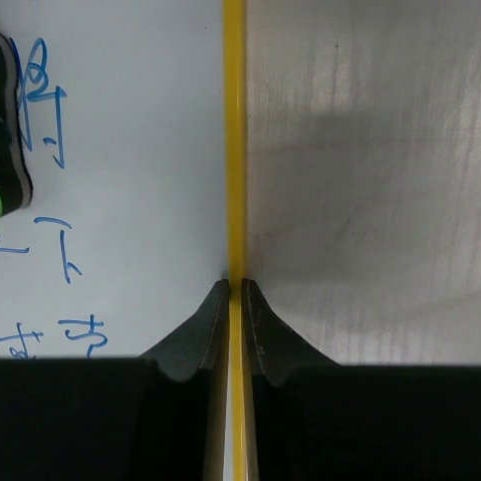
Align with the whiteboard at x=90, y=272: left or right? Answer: Left.
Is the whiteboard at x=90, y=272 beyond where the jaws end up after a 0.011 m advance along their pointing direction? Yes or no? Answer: Yes.
